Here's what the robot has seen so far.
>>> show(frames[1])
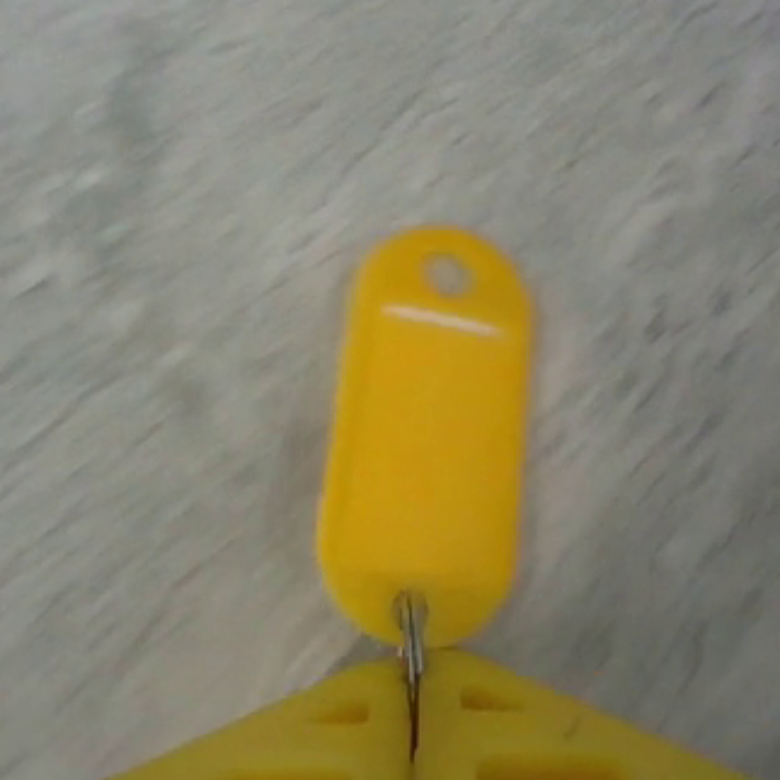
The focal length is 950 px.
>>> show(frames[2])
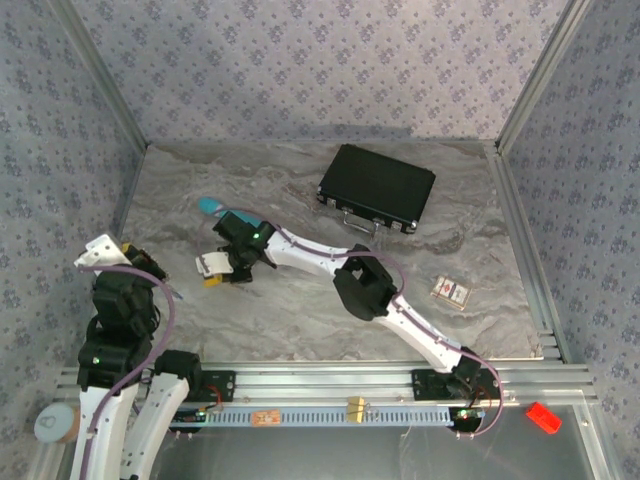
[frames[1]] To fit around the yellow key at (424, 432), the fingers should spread 21 mm.
